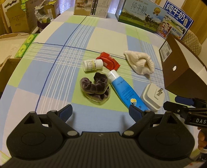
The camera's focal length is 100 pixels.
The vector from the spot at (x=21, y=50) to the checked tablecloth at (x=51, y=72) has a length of 48.5 centimeters.
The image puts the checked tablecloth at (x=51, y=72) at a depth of 22.2 centimeters.
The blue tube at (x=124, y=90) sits 22.0 centimeters from the camera.
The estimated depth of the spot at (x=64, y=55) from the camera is 26.0 centimeters.
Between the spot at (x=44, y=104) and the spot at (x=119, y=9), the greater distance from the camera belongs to the spot at (x=119, y=9).
